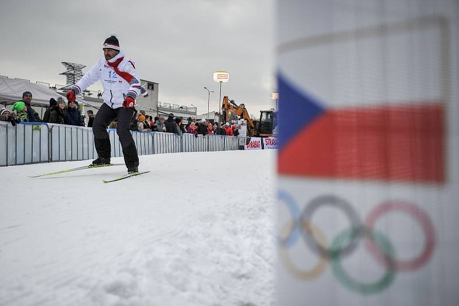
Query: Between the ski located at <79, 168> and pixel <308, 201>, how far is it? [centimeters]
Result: roughly 438.5 cm
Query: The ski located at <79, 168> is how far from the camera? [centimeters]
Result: 488.3 cm, roughly.
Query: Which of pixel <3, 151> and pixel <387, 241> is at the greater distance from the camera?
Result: Pixel <3, 151> lies farther out.
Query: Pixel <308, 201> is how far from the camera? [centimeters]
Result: 102.6 cm or so.
